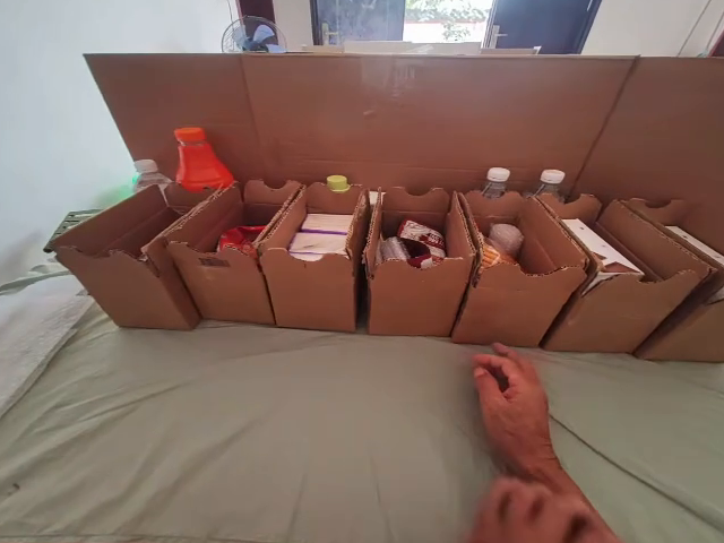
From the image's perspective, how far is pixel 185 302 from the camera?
494 mm

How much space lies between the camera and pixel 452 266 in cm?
39.7

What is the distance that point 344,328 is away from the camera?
1.699ft

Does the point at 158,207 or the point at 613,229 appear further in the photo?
the point at 158,207

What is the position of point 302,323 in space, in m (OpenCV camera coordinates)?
(-0.083, 0.094, 0.520)

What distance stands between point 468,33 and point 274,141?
28.495ft

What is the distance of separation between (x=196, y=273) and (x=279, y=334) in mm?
166

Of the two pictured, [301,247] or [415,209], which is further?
[415,209]

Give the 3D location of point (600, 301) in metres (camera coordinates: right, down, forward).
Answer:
(0.259, 0.041, 0.397)

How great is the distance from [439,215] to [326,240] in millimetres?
198

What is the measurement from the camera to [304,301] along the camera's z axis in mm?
471

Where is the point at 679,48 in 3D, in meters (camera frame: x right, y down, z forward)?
(2.848, -2.637, 2.823)

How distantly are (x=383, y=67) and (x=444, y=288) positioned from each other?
1.358 ft

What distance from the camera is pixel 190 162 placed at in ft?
1.795

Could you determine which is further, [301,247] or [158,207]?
[158,207]

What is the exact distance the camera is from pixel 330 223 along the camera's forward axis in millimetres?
574

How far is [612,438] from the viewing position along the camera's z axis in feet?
1.335

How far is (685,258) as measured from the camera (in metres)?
0.390

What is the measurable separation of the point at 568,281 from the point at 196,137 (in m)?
0.569

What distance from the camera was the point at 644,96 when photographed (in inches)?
17.42

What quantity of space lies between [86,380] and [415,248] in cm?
47.3
